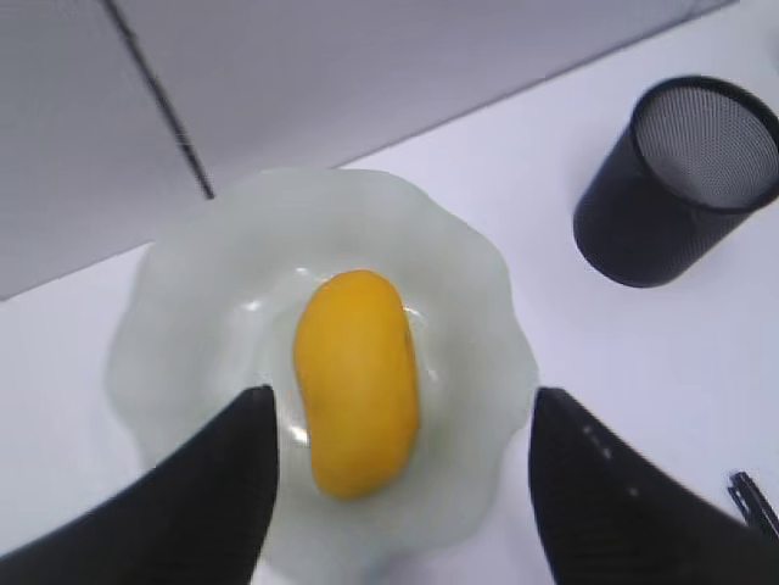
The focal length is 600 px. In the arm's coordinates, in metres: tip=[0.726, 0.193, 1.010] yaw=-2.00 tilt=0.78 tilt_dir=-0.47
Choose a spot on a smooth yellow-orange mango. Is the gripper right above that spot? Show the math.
Smooth yellow-orange mango: pixel (356, 382)
Where the gripper would land: (380, 499)
Error right in the picture ≈ -0.014 m
Error up in the picture ≈ 0.054 m
Picture right, in the arm's axes = (cos(yaw), sin(yaw)) = (cos(-2.00), sin(-2.00)) = (-0.416, -0.909)
Picture up, in the arm's axes = (-sin(yaw), cos(yaw)) = (0.909, -0.416)
Move = error right × picture right + error up × picture up = -0.014 × (-0.416, -0.909) + 0.054 × (0.909, -0.416) = (0.055, -0.010) m
New position = tip + move = (0.726, 0.193) + (0.055, -0.010) = (0.781, 0.183) m
Distance to move = √(0.055² + (-0.010)²) = 0.056 m
Lined up (within 0.02 m)? 0.056 ≥ 0.02, so no
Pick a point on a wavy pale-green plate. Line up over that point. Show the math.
Wavy pale-green plate: pixel (181, 304)
Where the gripper would land: (380, 499)
Error right in the picture ≈ -0.109 m
Error up in the picture ≈ 0.096 m
Picture right, in the arm's axes = (cos(yaw), sin(yaw)) = (cos(-2.00), sin(-2.00)) = (-0.416, -0.909)
Picture up, in the arm's axes = (-sin(yaw), cos(yaw)) = (0.909, -0.416)
Move = error right × picture right + error up × picture up = -0.109 × (-0.416, -0.909) + 0.096 × (0.909, -0.416) = (0.133, 0.059) m
New position = tip + move = (0.726, 0.193) + (0.133, 0.059) = (0.859, 0.252) m
Distance to move = √(0.133² + 0.059²) = 0.145 m
Lined up before the move (within 0.02 m)? 0.145 ≥ 0.02, so no
